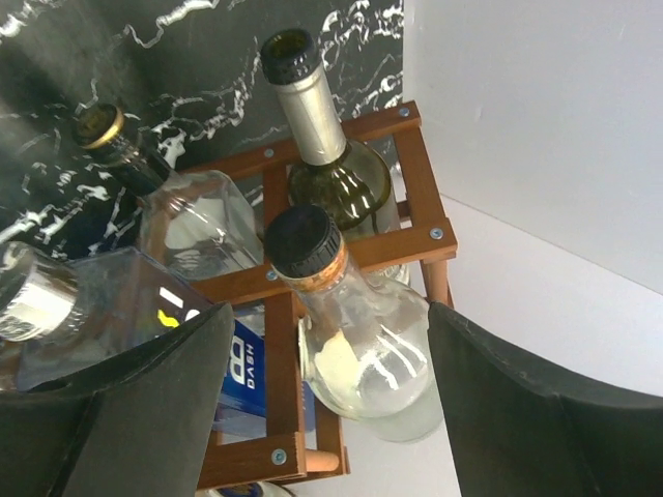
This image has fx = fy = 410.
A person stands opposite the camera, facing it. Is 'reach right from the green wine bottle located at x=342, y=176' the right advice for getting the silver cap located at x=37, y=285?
yes
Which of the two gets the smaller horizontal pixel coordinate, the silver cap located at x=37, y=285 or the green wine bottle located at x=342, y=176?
the silver cap
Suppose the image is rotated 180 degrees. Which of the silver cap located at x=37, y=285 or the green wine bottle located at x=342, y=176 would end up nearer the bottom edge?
the green wine bottle
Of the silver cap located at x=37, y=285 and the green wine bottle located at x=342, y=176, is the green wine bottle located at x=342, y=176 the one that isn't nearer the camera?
yes
